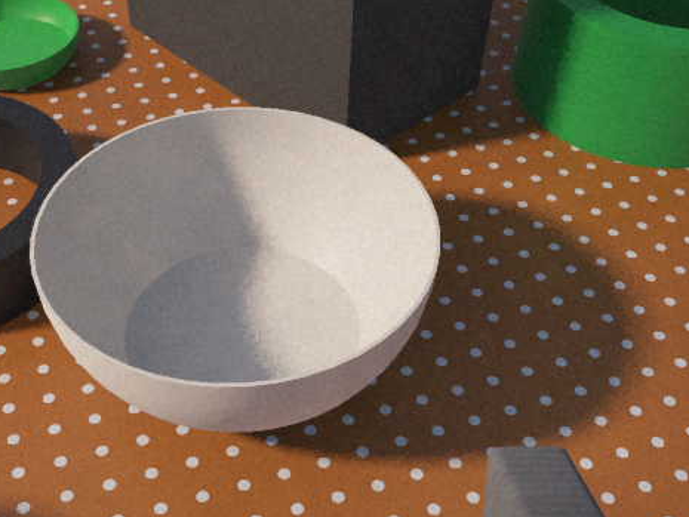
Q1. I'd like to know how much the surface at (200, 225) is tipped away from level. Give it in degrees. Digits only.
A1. 53

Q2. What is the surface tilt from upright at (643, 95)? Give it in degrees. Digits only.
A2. 0

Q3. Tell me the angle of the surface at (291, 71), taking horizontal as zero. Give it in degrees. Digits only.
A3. 90

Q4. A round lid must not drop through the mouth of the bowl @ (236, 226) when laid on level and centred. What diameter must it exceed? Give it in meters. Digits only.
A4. 0.10

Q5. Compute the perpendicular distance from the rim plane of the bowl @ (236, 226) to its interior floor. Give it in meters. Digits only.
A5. 0.04

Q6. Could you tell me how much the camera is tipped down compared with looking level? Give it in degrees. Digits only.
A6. 44

